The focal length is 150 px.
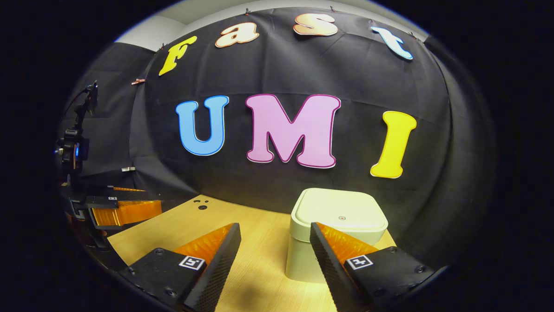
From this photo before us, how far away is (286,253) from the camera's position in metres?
0.414

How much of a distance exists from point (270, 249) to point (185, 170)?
25.30 inches

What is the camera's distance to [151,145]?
2.126 ft

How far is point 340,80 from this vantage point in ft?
1.420

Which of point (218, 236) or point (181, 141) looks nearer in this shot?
point (218, 236)

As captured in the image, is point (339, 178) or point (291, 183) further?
point (291, 183)

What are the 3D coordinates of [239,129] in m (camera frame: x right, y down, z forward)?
(-0.150, -0.124, 0.577)

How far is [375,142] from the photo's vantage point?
460 millimetres

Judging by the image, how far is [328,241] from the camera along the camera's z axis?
0.098 meters

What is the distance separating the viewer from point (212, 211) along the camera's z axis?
0.677 meters

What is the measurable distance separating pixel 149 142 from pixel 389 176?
123.3 centimetres

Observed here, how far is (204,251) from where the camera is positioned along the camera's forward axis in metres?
0.076

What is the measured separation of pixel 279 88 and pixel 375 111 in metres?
0.362

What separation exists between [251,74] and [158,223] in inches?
33.74

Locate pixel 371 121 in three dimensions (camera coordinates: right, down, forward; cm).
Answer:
(33.8, -14.5, 44.2)

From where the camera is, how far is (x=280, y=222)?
629 mm

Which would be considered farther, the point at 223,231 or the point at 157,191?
the point at 157,191
